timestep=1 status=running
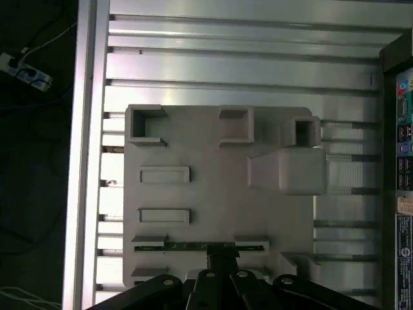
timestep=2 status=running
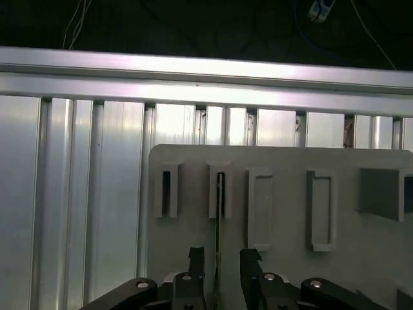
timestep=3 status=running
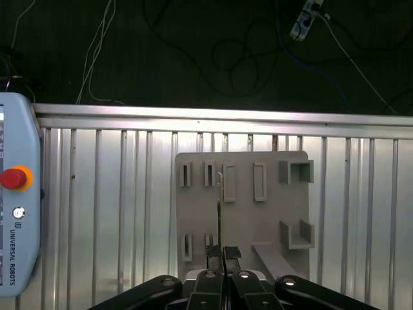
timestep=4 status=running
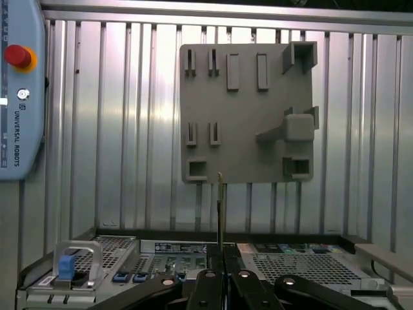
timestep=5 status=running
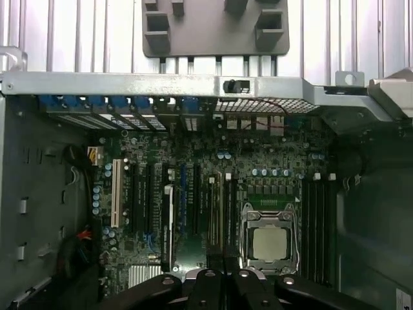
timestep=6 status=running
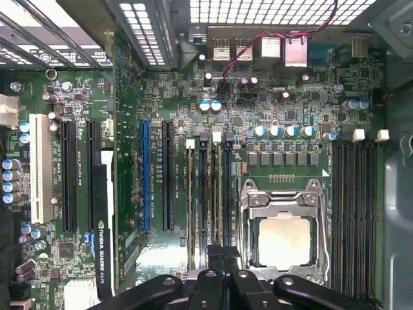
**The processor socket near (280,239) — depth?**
About 21.1 cm

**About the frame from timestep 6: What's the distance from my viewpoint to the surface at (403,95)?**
About 20.0 cm

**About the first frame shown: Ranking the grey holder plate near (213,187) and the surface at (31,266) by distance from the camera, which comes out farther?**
The surface at (31,266)

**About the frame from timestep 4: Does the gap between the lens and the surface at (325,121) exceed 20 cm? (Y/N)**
Y

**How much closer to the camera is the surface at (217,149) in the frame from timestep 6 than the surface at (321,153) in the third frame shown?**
19.8 cm

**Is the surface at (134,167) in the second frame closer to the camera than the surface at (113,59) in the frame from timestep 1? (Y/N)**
Y

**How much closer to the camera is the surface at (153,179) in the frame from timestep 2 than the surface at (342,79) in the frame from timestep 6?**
3.6 cm

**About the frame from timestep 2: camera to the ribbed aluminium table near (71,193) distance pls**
About 19.7 cm

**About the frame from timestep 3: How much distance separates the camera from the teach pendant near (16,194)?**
About 36.3 cm

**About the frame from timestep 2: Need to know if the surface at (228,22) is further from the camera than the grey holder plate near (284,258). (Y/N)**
Y

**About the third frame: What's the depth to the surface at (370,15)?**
About 126.4 cm

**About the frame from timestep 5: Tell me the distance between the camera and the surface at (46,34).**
About 35.8 cm

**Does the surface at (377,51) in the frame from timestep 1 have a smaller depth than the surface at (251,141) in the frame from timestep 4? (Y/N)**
Y

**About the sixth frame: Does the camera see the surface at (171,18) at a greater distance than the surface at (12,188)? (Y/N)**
N

